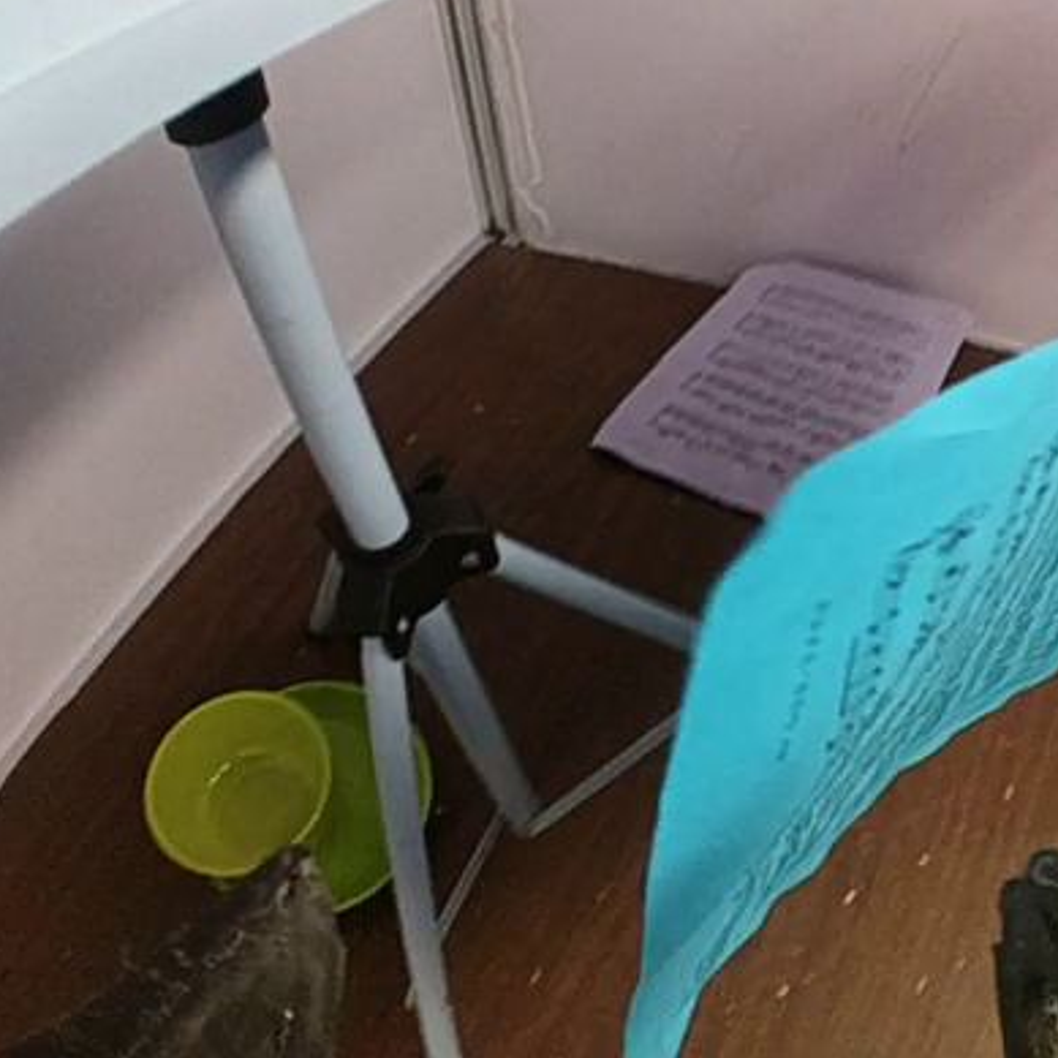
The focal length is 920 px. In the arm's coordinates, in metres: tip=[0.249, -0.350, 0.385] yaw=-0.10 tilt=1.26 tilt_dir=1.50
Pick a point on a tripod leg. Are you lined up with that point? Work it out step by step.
Tripod leg: at (384, 678)
Spot straight below the gripper: below the picture
Offset right in the picture ≈ -0.101 m
Offset up in the picture ≈ 0.114 m
Picture right, in the arm's axes = (cos(yaw), sin(yaw)) = (cos(-0.10), sin(-0.10)) = (0.995, -0.100)
Picture up, in the arm's axes = (-sin(yaw), cos(yaw)) = (0.100, 0.995)
Move = offset right × picture right + offset up × picture up = -0.101 × (0.995, -0.100) + 0.114 × (0.100, 0.995) = (-0.089, 0.124) m
New position = tip + move = (0.249, -0.350) + (-0.089, 0.124) = (0.160, -0.226) m
Length of the move = √((-0.089)² + 0.124²) = 0.153 m
Lined up (within 0.02 m)? 0.153 ≥ 0.02, so no
